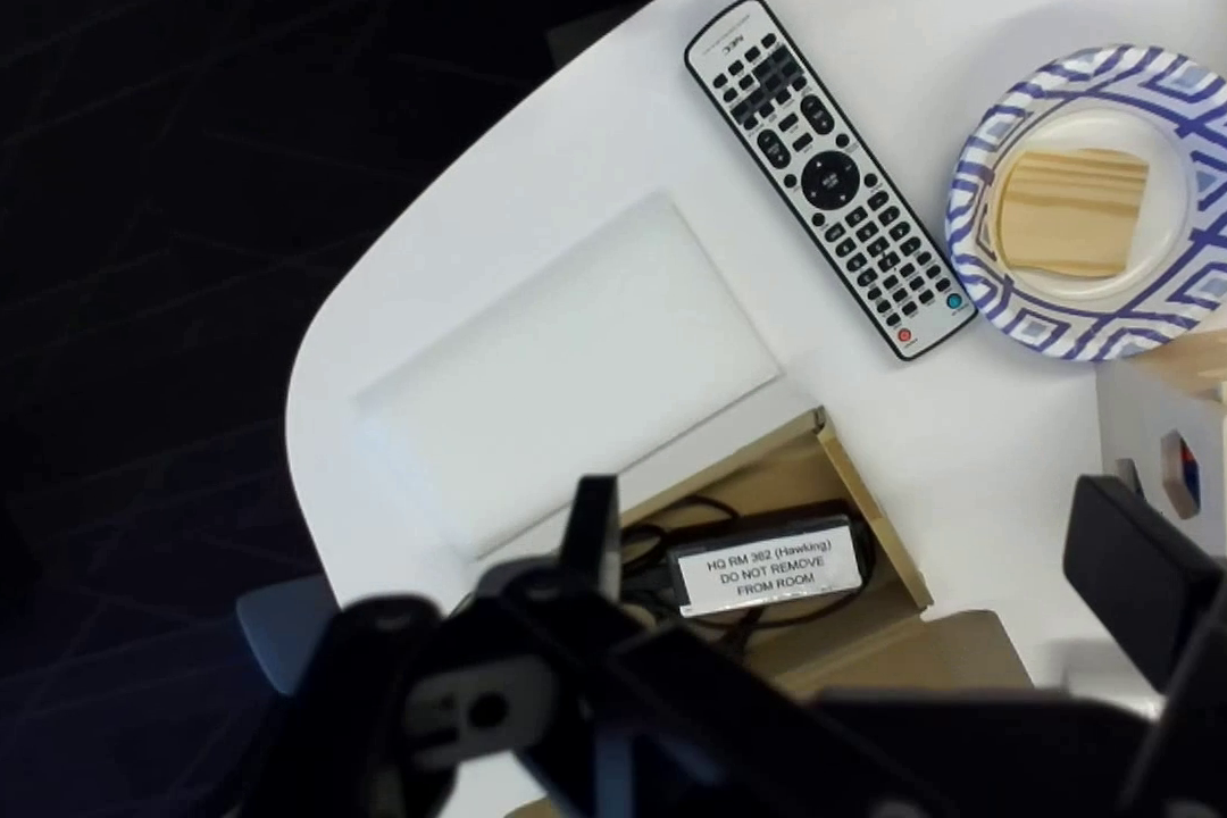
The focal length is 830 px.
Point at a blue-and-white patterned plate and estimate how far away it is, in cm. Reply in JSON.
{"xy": [1125, 98], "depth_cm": 41.4}
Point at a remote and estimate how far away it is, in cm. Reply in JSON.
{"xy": [751, 69], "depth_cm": 42.9}
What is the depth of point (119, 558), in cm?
145.3
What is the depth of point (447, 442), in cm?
51.6
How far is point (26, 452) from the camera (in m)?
1.428
